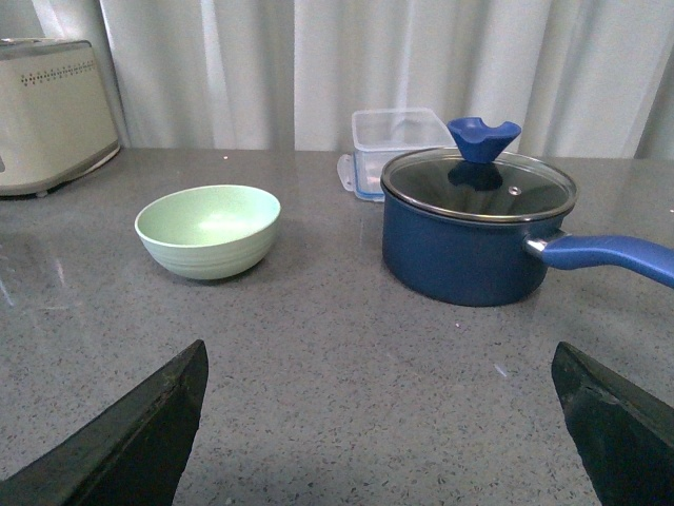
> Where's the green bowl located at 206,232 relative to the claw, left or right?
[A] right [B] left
B
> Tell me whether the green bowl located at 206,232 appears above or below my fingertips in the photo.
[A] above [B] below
A
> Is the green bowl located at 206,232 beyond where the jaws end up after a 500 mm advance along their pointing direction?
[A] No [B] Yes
A
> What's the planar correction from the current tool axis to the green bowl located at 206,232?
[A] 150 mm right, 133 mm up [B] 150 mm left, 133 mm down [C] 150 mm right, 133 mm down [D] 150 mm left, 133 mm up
B
